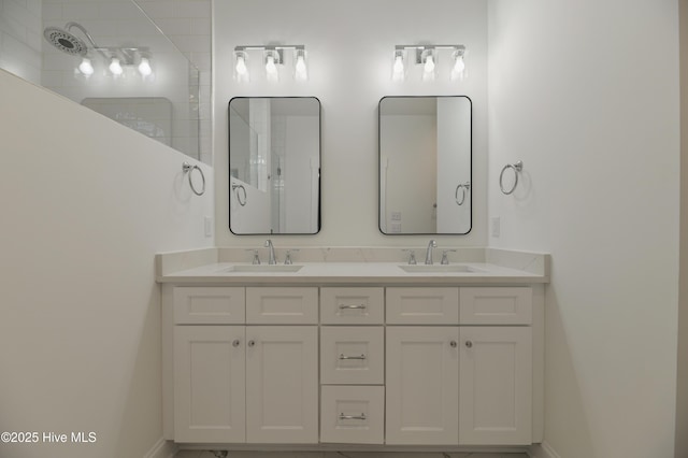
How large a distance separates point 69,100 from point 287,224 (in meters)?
1.22

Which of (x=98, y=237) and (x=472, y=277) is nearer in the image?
(x=98, y=237)

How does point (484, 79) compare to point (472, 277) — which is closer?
point (472, 277)

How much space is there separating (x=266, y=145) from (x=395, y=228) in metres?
0.99

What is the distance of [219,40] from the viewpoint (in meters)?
2.03

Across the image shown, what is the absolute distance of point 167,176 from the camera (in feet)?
4.87

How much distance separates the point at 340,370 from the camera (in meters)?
1.41

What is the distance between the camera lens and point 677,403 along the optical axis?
2.84ft

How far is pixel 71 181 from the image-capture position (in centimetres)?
97

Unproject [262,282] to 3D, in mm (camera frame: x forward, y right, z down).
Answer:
(1404, -367, 240)

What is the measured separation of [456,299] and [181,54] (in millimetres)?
2061

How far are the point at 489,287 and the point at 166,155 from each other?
1632mm

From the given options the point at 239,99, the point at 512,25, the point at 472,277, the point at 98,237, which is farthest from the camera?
the point at 239,99

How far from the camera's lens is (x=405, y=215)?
2.00 metres

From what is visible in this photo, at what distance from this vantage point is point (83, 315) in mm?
1013

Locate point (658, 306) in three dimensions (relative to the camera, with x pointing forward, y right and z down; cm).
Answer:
(90, 91, 23)

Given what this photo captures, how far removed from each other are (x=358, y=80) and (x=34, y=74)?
1581mm

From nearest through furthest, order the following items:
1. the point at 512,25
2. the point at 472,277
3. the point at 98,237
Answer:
1. the point at 98,237
2. the point at 472,277
3. the point at 512,25

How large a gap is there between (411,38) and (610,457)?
2.29 metres

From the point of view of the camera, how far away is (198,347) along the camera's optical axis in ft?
4.64

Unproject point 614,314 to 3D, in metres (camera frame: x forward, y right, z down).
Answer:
(1.05, 0.91, 0.29)

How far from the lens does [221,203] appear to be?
204 centimetres

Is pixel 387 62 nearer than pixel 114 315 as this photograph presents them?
No
